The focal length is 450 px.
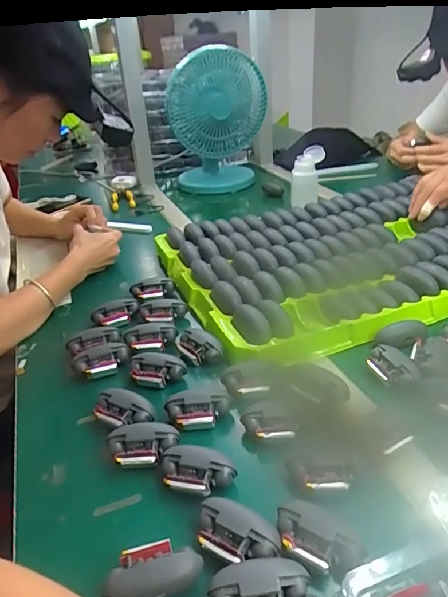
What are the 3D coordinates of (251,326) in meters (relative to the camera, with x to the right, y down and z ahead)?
(0.032, 0.033, 0.528)

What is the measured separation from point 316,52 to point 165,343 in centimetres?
191.1

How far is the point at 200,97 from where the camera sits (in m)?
0.908

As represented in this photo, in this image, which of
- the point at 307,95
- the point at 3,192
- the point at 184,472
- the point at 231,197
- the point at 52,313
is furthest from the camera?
the point at 307,95

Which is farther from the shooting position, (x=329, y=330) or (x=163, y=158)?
(x=163, y=158)

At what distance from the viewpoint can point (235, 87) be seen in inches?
36.56

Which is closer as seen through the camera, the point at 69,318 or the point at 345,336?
the point at 345,336

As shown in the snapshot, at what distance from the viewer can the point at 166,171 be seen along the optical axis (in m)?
1.091

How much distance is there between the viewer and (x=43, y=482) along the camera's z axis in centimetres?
40.0

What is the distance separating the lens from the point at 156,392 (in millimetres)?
484

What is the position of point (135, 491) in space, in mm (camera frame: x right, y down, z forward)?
(-74, 161, 379)

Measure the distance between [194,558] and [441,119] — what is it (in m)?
1.145

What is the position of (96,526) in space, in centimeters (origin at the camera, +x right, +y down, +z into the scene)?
(-10.2, 18.1, 36.2)

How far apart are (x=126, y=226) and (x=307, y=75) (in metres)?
1.692

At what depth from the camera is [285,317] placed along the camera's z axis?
518 mm

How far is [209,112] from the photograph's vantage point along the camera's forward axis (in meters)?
0.901

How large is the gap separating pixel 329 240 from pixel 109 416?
434mm

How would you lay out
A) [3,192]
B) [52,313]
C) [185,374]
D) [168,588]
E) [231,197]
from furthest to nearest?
[231,197], [3,192], [52,313], [185,374], [168,588]

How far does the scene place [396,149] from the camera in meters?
0.967

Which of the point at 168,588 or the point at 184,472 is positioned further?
the point at 184,472

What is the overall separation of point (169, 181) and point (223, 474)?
35.35 inches

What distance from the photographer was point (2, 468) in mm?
708

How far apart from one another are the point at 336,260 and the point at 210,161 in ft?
1.625
